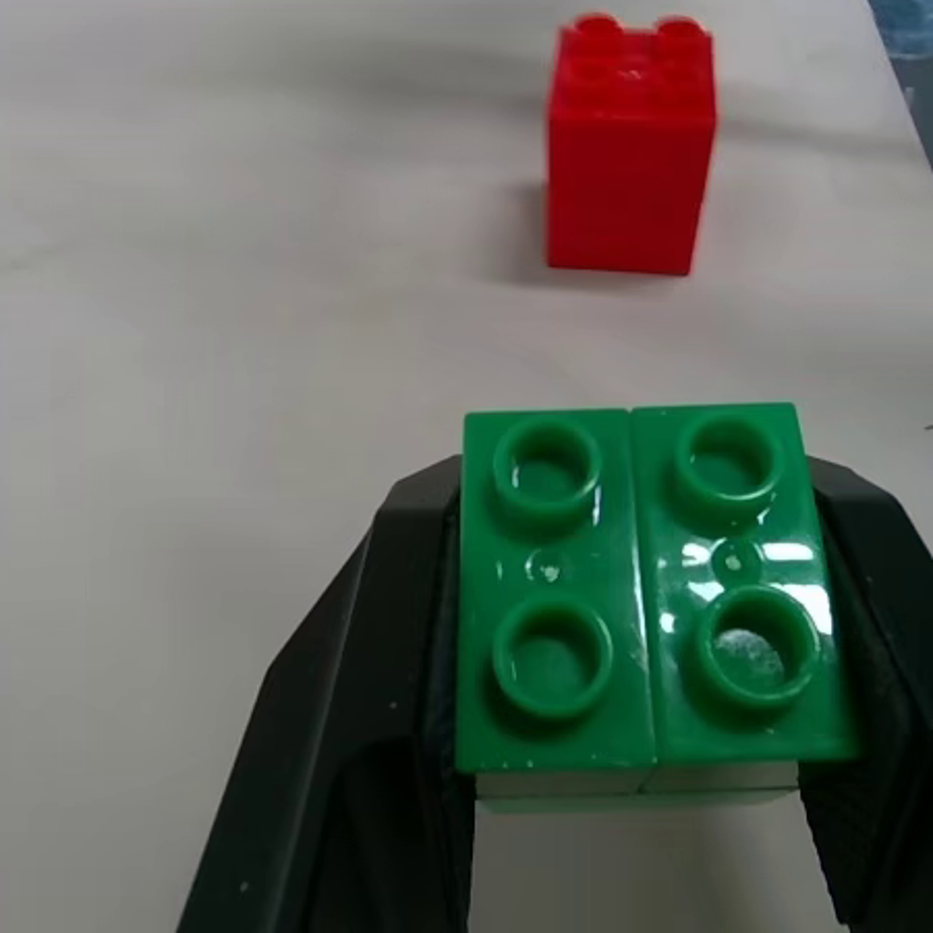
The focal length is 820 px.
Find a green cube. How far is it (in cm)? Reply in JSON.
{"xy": [552, 637], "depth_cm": 6.9}
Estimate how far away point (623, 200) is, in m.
0.162
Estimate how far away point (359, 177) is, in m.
0.190
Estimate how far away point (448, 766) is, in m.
0.065
